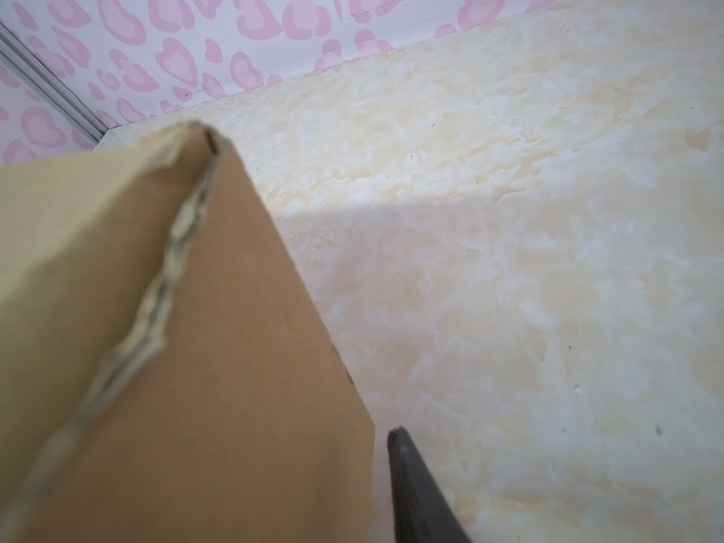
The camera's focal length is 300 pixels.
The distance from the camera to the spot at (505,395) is 8in.
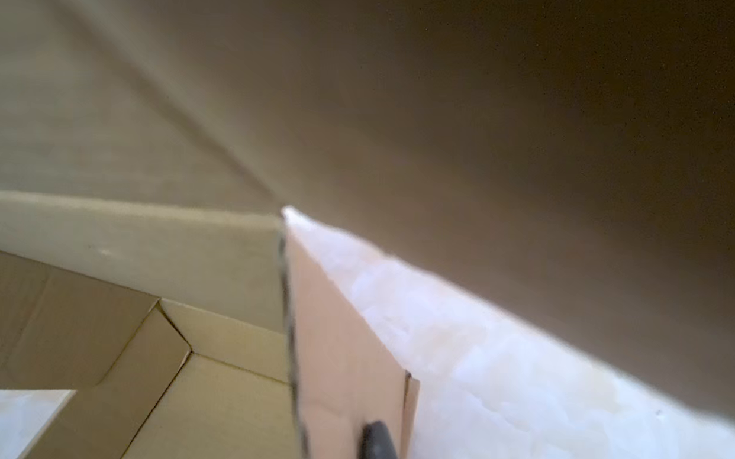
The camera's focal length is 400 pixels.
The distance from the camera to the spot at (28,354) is 6in.
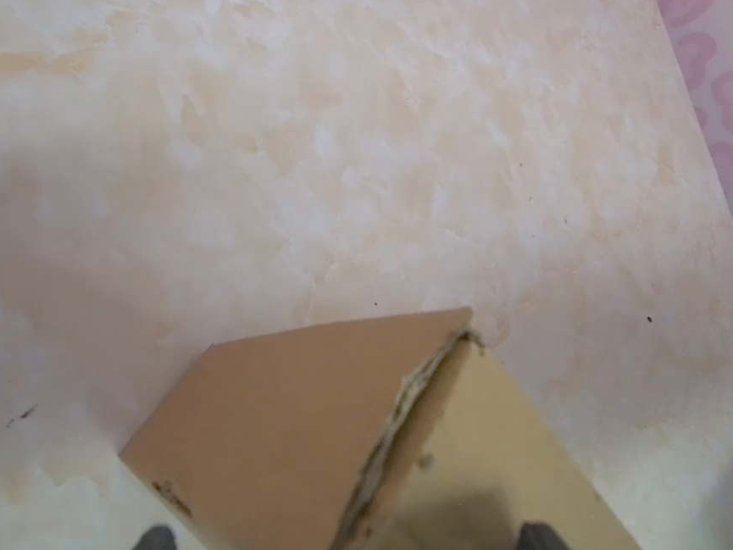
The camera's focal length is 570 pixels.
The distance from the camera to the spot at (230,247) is 10in.
